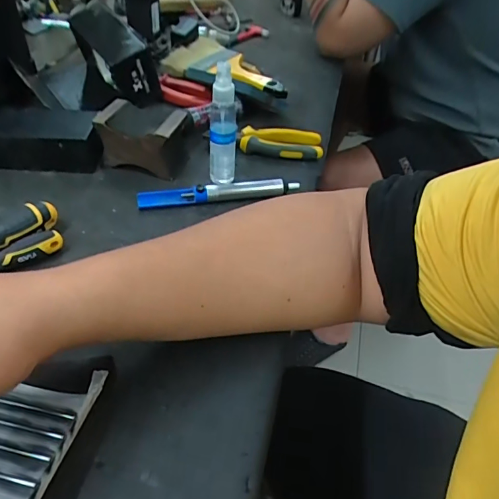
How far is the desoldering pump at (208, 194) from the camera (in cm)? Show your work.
Endpoints: (137, 201), (300, 185)
Actual size ≈ 18.3 cm
Size in pixels = sqrt((300 - 137)^2 + (201 - 185)^2) = 164 px
Focal length ≈ 430 px
Depth = focal length * actual size / size in pixels = 430 * 18.3 / 164 = 48.0 cm
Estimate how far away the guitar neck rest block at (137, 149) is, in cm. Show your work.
Endpoints: (94, 126), (185, 146)
Actual size ≈ 11.2 cm
Size in pixels = sqrt((185 - 94)^2 + (146 - 126)^2) = 93 px
Depth = focal length * actual size / size in pixels = 430 * 11.2 / 93 = 51.8 cm
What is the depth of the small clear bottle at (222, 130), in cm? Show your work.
Endpoints: (223, 61), (223, 184)
Actual size ≈ 13.5 cm
Size in pixels = 184 - 61 = 123 px
Depth = focal length * actual size / size in pixels = 430 * 13.5 / 123 = 47.2 cm
